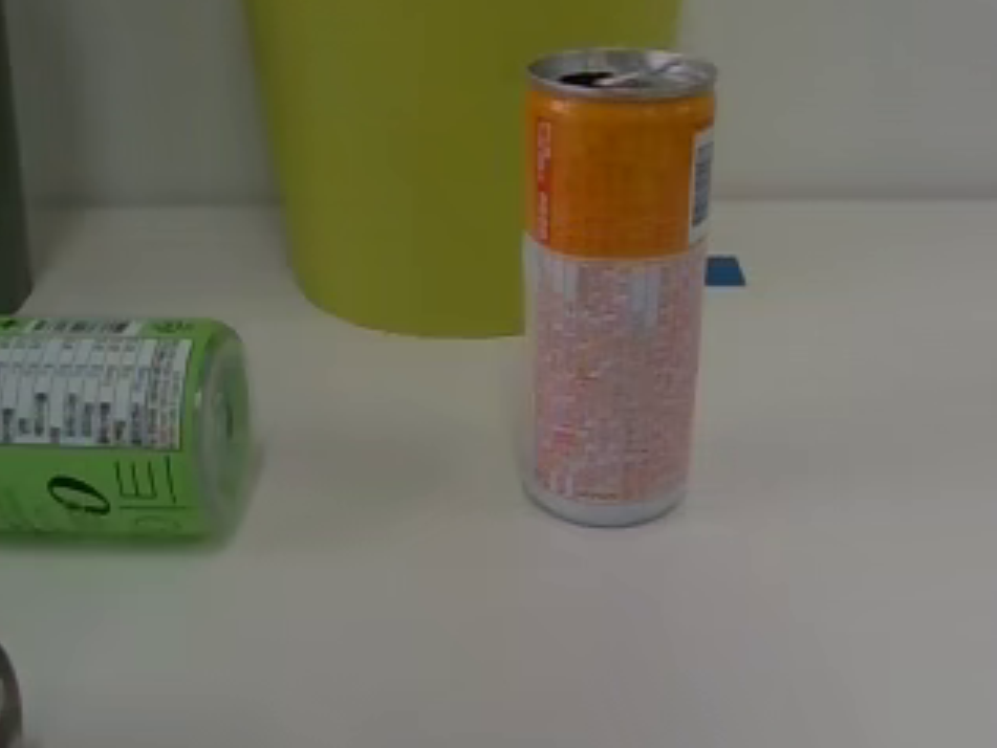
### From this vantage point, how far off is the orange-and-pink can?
Maybe 0.322 meters.

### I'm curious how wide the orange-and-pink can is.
roughly 0.050 meters

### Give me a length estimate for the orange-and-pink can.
0.139 meters or so.

